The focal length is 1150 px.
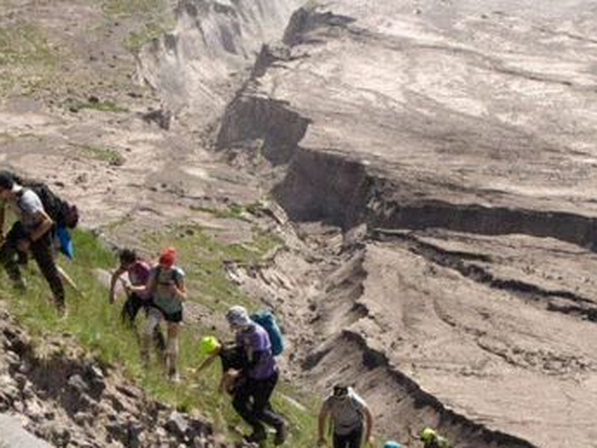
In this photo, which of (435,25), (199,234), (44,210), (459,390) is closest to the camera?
(44,210)

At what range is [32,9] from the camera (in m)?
68.7

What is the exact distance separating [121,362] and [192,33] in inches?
2437

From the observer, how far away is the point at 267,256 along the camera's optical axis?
38.5m

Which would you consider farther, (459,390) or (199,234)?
(199,234)

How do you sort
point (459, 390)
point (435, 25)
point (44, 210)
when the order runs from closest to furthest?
1. point (44, 210)
2. point (459, 390)
3. point (435, 25)

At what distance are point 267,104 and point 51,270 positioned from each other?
42.1 meters

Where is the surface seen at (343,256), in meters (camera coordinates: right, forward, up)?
(1.63, 41.76, -1.20)

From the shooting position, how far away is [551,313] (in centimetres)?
3570

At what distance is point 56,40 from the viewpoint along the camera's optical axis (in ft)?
205

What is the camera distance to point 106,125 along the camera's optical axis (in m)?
48.7

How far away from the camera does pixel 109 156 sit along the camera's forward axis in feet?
147

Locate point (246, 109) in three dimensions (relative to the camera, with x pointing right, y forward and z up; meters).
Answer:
(-2.55, 56.74, 5.60)

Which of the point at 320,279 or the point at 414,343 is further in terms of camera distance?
the point at 320,279

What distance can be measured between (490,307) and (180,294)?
2301 cm

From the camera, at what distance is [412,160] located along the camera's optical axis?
47.7m

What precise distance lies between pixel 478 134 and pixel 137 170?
15928mm

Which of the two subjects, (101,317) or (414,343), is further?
(414,343)

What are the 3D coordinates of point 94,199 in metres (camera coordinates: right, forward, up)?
(-7.08, 39.83, 0.84)

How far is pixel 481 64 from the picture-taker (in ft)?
207

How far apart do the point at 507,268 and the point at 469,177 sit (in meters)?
7.67

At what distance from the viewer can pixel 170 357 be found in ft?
45.7

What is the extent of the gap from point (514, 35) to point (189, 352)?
57.4 metres
